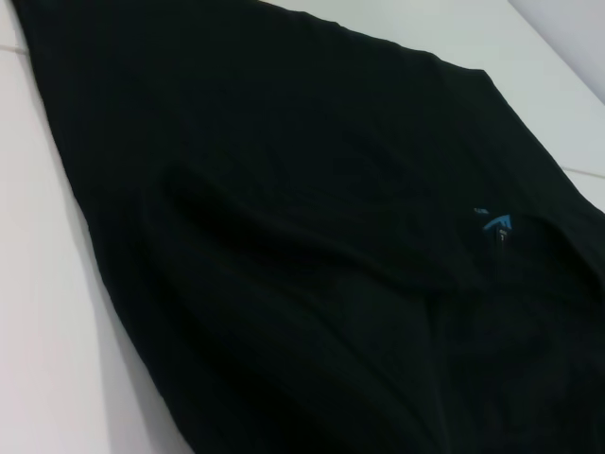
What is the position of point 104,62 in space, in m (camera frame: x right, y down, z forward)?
(-0.102, -0.090, 0.309)

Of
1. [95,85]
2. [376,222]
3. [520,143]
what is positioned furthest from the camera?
[520,143]

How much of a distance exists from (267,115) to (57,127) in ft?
0.461

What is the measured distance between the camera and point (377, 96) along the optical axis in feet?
1.572

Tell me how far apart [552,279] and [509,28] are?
0.627m

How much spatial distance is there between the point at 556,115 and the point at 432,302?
51.3 cm

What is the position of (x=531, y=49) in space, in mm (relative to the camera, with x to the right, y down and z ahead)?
(371, -286, 915)

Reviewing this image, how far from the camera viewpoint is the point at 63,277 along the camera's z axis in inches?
8.82

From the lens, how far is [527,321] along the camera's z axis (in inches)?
14.74

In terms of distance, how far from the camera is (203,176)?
286 mm

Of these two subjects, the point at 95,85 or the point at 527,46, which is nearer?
the point at 95,85

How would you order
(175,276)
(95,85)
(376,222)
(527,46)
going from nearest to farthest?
(175,276) → (95,85) → (376,222) → (527,46)

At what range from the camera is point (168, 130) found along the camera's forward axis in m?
0.303

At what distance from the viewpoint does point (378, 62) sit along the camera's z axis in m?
0.525

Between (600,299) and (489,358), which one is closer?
(489,358)

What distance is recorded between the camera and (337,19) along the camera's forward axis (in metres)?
0.549

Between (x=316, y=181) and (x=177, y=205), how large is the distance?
0.375 ft

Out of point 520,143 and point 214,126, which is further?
point 520,143

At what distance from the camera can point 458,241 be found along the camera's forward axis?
0.396m

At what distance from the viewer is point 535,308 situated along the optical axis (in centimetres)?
39.3

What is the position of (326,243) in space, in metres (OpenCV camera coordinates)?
(0.016, 0.007, 0.305)

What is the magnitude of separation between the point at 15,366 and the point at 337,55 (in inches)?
14.72

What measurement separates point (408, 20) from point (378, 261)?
0.436m
